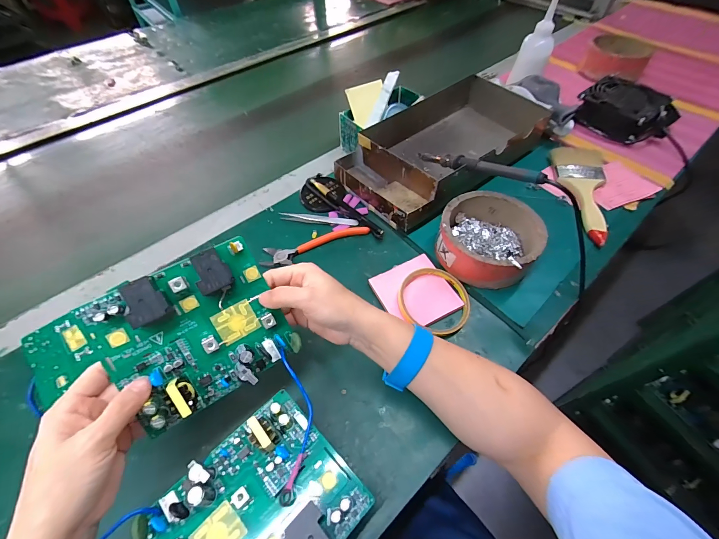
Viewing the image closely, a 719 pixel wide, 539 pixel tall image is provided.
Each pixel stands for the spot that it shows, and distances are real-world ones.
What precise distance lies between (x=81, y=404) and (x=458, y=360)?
0.286 meters

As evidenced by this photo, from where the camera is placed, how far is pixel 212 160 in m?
0.581

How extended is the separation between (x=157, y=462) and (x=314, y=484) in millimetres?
162

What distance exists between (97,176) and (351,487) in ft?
2.007

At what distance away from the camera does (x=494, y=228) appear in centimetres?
44.3

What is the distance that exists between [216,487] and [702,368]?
0.623m

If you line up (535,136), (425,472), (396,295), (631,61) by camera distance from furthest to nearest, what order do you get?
(631,61) → (535,136) → (396,295) → (425,472)

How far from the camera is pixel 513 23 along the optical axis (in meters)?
0.879

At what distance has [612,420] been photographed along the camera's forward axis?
65.0 cm

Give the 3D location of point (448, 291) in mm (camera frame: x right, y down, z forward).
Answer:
(109, 27, 391)

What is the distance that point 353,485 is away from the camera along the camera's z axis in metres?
0.243

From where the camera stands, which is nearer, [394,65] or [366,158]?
[366,158]

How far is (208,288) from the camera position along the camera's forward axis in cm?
24.6

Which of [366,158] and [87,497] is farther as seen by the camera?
[366,158]

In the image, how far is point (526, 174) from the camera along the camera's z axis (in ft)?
1.203

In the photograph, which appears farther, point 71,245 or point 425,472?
point 71,245

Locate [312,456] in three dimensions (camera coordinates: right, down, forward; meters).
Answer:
(-0.037, 0.149, 0.254)

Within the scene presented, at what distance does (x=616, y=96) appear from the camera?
0.557 meters

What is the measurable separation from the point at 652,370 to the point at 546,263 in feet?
0.929

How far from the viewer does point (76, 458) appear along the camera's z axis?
7.55 inches

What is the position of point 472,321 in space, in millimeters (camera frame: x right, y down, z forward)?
(132, 61, 373)

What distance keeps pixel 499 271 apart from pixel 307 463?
10.92 inches

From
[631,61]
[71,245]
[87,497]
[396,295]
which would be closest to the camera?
[87,497]
